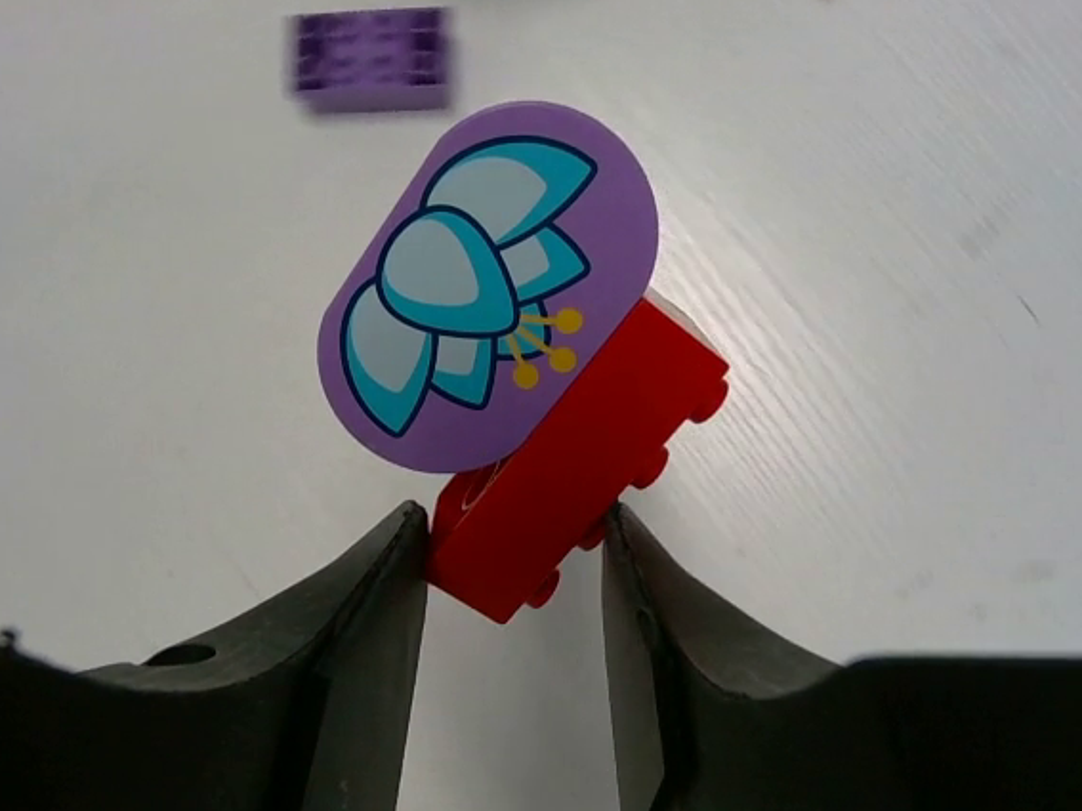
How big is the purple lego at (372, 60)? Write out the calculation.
Actual span: about 6.1 cm
Opposite edges: (294, 63), (446, 58)
Apparent span = sqrt((446 - 294)^2 + (63 - 58)^2) = 152 px
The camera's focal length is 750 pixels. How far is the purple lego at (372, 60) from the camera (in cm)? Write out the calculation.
Distance = focal length * actual span / apparent span = 750 * 6.1 / 152 = 30.1 cm
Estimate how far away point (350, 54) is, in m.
0.286
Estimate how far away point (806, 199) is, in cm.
28.6
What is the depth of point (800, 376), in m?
0.286
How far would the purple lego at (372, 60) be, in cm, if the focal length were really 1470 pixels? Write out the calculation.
Distance = focal length * actual span / apparent span = 1470 * 6.1 / 152 = 59.0 cm
